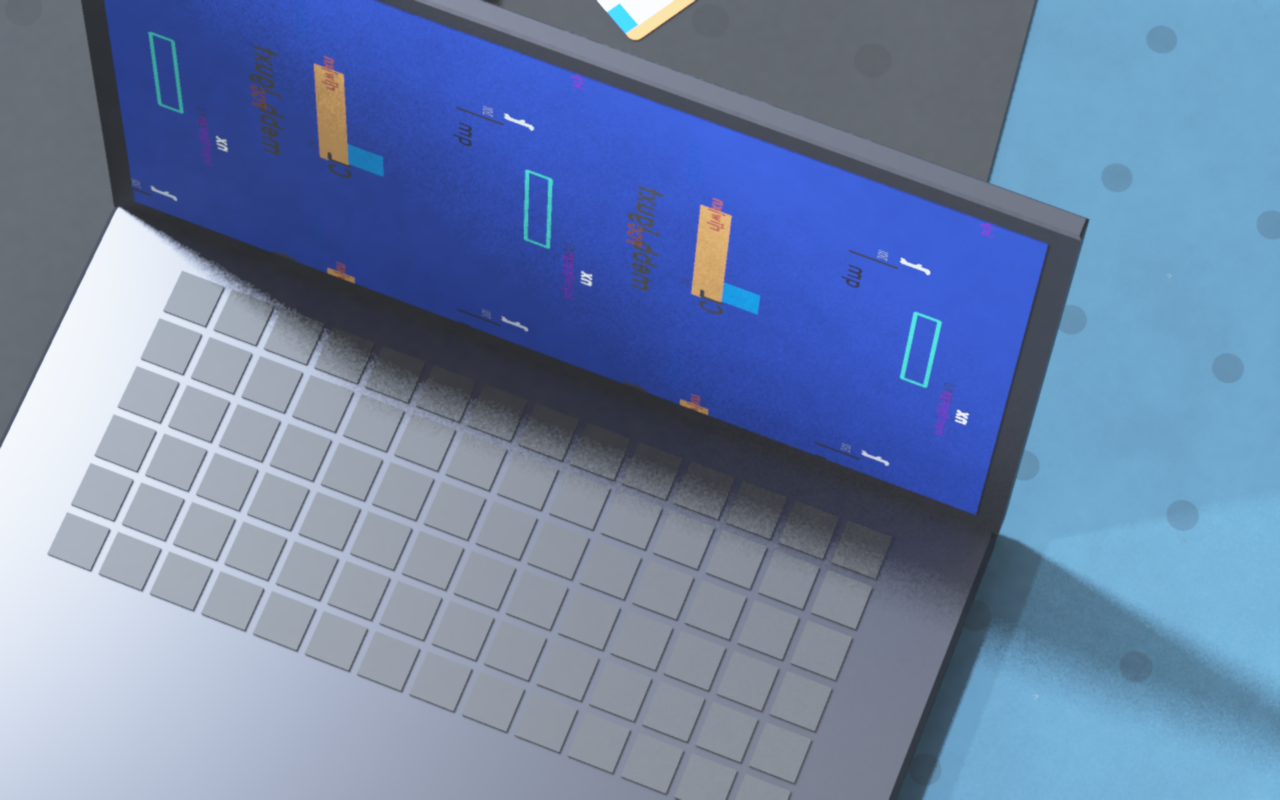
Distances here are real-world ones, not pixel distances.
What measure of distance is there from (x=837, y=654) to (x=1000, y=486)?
79mm

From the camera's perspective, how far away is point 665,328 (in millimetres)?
1275

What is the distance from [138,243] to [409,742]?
20.5 cm

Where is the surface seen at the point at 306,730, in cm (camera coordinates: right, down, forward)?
(-11.1, 11.0, 128.8)

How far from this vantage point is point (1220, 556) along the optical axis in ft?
4.330

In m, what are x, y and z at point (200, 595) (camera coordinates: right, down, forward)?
(-0.148, 0.066, 1.305)

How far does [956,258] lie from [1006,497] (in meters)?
0.142

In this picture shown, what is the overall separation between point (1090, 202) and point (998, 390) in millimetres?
162

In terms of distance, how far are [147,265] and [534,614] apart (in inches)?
7.33

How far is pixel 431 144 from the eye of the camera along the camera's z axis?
1.231 metres

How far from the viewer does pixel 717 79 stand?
4.533 ft

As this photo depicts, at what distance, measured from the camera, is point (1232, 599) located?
131.5 cm

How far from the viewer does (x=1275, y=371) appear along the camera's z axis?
1.343 m

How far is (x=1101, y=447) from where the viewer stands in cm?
133.4

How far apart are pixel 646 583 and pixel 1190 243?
231mm

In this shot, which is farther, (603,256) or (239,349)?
(239,349)

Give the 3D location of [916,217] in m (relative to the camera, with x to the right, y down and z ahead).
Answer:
(0.082, -0.054, 1.156)

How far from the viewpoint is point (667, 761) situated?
1282mm

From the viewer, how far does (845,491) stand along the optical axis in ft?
4.314
